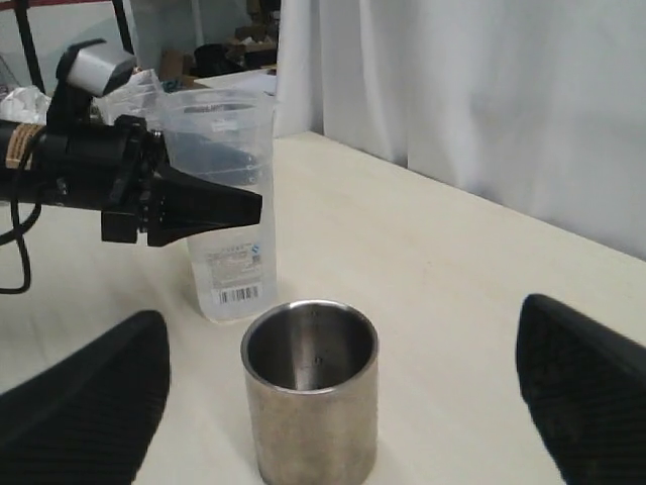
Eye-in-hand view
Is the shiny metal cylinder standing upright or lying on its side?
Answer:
Standing upright
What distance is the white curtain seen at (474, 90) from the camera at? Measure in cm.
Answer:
~55.9 cm
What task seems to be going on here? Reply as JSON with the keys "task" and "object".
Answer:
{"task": "handling a container with a robot gripper", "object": "clear plastic container"}
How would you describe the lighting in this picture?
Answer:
The scene is fairly bright and evenly lit, with only soft shadows on the table.
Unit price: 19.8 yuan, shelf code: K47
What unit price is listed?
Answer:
The listed unit price is 19.8 yuan.
